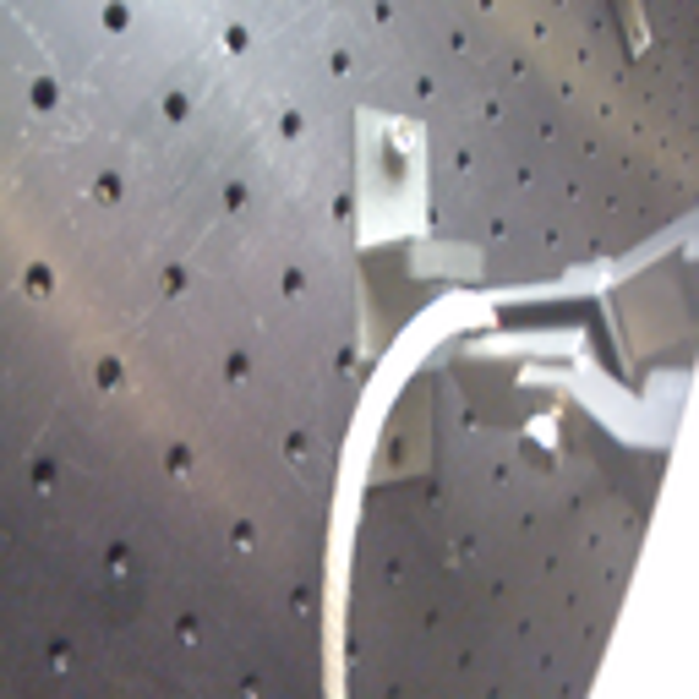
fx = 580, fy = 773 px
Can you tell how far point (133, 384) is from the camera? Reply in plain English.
Close to 13.1 centimetres.
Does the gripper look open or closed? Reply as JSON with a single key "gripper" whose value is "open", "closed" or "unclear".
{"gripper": "unclear"}
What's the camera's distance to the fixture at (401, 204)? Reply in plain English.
The depth is 17.4 centimetres.
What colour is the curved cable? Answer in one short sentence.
The cable is white.
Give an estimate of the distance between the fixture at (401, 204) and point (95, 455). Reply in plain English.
About 10.4 centimetres.
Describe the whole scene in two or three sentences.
A dark grey metal surface covered in rows of round holes fills the background. A pale metal bracket is fixed to it with a screw, and a curved cable runs from beside the bracket down to the bottom of the photo. More grey metal parts and a bright white shape are on the right.
